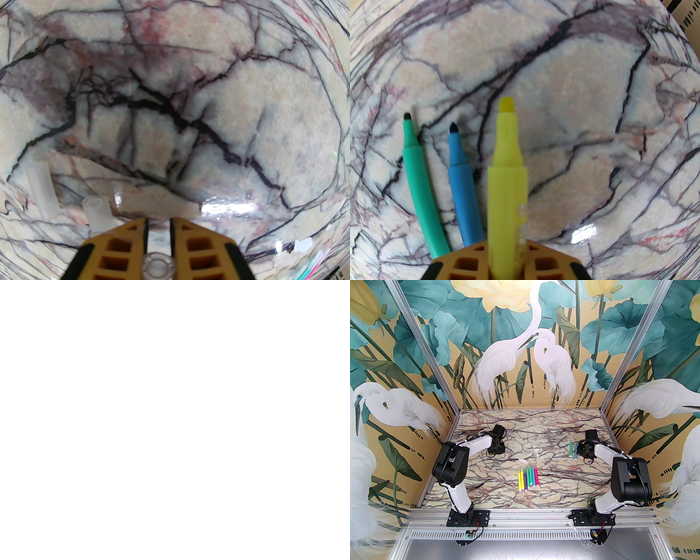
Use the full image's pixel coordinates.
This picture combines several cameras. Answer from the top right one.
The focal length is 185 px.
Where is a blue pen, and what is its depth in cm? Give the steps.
Position in the image: (461, 177)
Endpoints: (450, 186), (474, 181)
Apparent size = sqrt((474 - 450)^2 + (186 - 181)^2) = 25 px
Real size: about 1.4 cm
Depth = focal length * real size / apparent size = 185 * 1.4 / 25 = 10.4 cm
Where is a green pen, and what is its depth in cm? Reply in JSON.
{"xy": [418, 177], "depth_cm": 10.8}
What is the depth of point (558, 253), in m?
0.068
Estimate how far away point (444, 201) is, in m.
0.118
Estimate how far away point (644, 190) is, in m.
0.096
